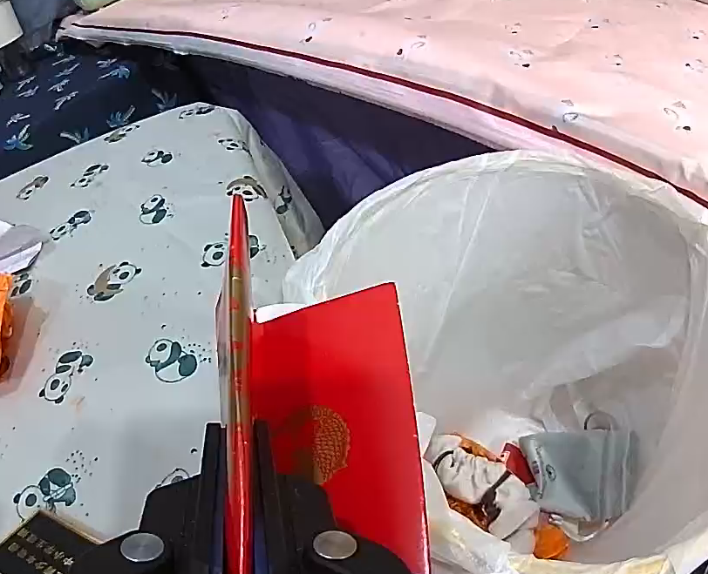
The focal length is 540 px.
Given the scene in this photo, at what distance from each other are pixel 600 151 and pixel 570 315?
4.93 inches

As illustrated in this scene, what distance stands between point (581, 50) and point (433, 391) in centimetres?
29.8

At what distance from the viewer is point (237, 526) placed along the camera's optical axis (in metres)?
0.085

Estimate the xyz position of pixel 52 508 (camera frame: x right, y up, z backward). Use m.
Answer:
(-0.136, -0.104, -0.207)

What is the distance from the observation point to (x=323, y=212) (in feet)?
2.772

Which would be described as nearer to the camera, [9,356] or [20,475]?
[20,475]

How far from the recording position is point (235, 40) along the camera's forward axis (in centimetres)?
50.2

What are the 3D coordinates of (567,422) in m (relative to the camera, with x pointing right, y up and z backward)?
(0.186, -0.111, -0.428)

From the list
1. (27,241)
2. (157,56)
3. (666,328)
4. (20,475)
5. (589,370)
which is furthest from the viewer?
(157,56)

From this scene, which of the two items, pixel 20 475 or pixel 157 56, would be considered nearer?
pixel 20 475

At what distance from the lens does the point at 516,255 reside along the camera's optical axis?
35.9 cm

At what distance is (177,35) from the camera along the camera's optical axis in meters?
0.576

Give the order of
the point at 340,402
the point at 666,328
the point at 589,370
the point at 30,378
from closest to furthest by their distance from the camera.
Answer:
the point at 340,402, the point at 30,378, the point at 666,328, the point at 589,370

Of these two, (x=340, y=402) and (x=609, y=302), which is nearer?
(x=340, y=402)

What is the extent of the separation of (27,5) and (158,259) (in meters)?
0.892

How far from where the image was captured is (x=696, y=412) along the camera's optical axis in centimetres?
26.8

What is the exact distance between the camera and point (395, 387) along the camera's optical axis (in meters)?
0.145

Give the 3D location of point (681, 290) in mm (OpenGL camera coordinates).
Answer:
(202, 0, -286)

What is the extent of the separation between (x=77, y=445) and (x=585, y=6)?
0.567 metres

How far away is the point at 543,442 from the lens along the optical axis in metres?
0.403

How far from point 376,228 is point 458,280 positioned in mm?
94

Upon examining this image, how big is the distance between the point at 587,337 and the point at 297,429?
0.298 m

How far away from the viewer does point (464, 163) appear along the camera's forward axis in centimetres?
32.0
